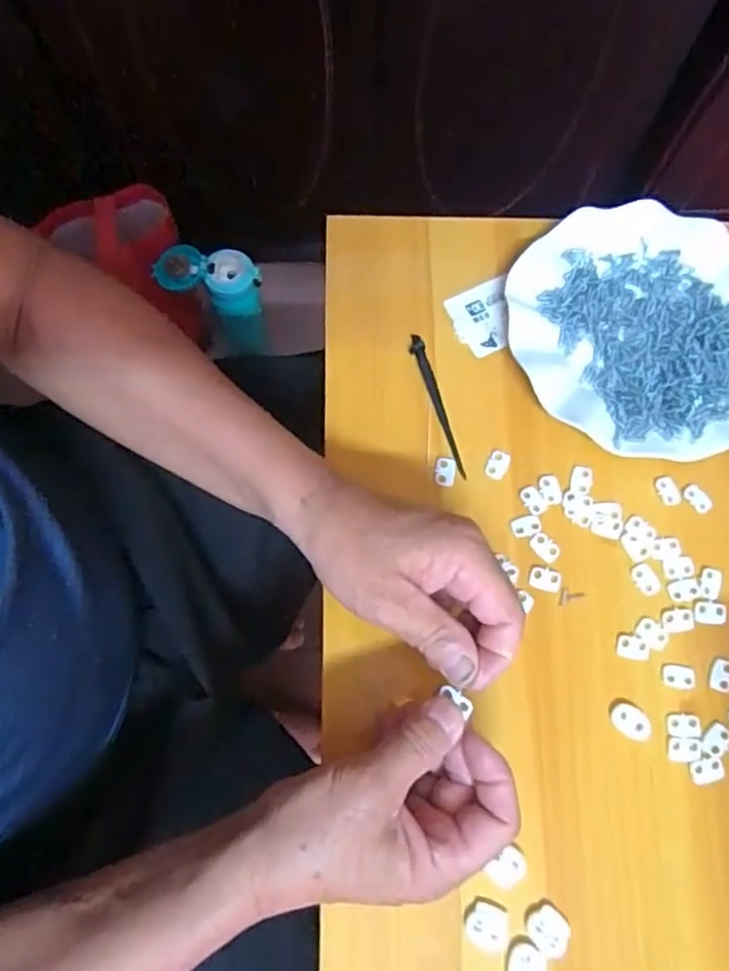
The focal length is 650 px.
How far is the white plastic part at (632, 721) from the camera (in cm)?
37.8
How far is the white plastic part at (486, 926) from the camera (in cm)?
34.6
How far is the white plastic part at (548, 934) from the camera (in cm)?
34.4
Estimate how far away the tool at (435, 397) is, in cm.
43.0
